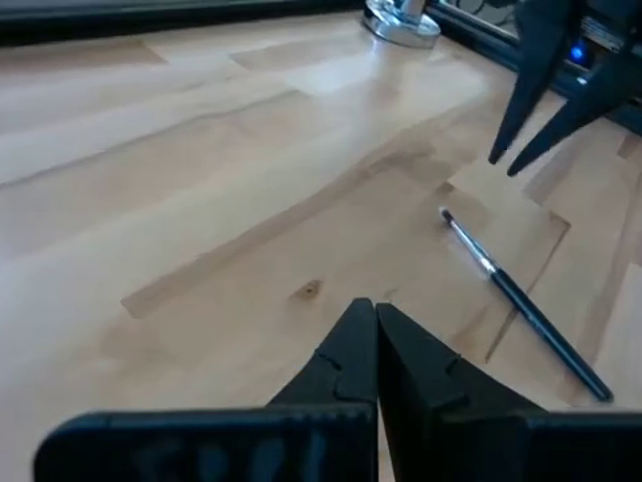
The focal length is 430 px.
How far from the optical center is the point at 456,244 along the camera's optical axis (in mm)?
251

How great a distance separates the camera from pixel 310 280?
0.206 m

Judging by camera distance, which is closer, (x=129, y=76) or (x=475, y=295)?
(x=475, y=295)

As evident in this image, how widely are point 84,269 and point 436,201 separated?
201 millimetres

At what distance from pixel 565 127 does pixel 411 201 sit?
0.094 m

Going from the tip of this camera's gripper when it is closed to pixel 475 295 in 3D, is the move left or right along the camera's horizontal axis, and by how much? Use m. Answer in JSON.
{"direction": "right", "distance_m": 0.066}

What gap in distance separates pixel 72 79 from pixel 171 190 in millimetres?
127

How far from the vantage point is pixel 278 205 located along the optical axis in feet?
0.788

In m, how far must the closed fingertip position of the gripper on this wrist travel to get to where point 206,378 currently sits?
0.082

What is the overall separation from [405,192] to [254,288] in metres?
0.130

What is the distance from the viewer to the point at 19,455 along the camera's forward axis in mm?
131

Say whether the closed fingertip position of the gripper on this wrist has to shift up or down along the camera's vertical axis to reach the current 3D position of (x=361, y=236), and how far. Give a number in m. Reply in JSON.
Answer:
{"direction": "up", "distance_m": 0.023}

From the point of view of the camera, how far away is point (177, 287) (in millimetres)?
186

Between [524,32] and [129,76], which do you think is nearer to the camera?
[524,32]

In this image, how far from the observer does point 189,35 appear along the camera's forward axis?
379 mm

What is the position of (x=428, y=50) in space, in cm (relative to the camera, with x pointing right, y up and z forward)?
(12.7, 22.4, 50.5)

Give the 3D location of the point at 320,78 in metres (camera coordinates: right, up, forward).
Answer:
(0.000, 0.141, 0.378)

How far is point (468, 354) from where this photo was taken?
0.194 meters

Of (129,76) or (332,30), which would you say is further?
(332,30)

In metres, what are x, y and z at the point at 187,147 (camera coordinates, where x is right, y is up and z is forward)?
(-0.078, 0.055, 0.260)

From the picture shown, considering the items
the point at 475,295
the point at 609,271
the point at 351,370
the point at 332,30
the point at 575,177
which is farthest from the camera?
the point at 332,30

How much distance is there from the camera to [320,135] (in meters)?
0.305

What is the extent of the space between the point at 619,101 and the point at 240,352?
0.686ft

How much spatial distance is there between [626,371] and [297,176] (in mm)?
205

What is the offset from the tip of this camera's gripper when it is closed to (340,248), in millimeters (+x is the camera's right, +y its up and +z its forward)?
(-5, 16, 117)

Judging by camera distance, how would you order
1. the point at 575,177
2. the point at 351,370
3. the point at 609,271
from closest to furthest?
1. the point at 351,370
2. the point at 609,271
3. the point at 575,177

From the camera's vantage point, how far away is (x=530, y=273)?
0.810 ft
